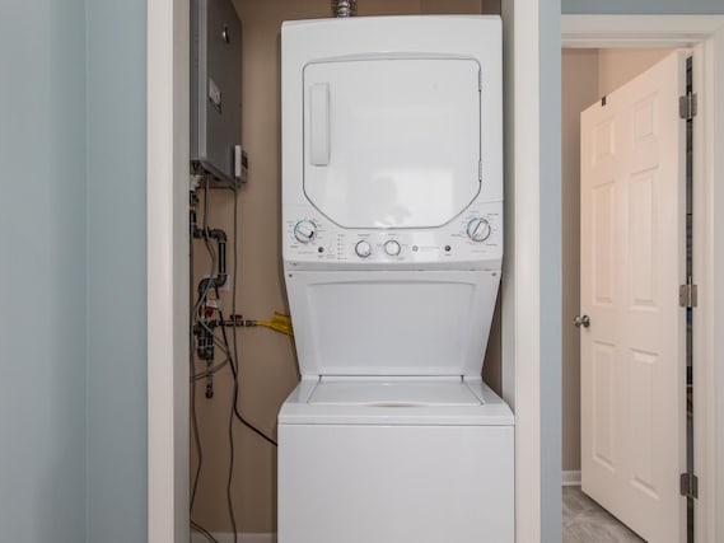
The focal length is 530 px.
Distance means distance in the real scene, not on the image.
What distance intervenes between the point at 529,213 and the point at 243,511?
65.1 inches

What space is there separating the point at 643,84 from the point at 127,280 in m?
2.41

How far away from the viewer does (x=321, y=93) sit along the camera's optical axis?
154 centimetres

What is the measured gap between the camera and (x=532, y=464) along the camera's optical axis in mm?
1336

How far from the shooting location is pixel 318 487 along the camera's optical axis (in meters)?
1.33

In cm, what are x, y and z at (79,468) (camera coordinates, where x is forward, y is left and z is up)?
(126, 67, -47)

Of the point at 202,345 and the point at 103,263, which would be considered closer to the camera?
the point at 103,263

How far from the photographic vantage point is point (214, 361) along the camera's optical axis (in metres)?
2.16

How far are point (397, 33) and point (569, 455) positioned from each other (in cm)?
271

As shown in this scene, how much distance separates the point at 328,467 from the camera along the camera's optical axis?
1336mm

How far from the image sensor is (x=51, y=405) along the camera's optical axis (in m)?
1.16

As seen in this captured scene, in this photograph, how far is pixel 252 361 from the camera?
2.18m

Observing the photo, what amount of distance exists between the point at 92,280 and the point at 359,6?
5.15ft

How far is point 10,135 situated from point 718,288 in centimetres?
239

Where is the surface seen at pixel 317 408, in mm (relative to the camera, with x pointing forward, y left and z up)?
(1385, 116, -356)

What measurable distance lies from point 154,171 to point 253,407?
120 centimetres

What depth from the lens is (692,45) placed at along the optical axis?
7.26 ft

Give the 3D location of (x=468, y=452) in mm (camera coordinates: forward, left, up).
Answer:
(1342, -268, -453)

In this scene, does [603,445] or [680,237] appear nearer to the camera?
[680,237]

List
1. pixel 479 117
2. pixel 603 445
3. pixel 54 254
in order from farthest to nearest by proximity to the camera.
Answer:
pixel 603 445
pixel 479 117
pixel 54 254

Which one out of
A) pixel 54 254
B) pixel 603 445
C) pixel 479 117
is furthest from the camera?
pixel 603 445

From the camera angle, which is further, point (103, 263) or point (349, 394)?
point (349, 394)

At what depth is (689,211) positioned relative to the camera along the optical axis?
2.29 metres
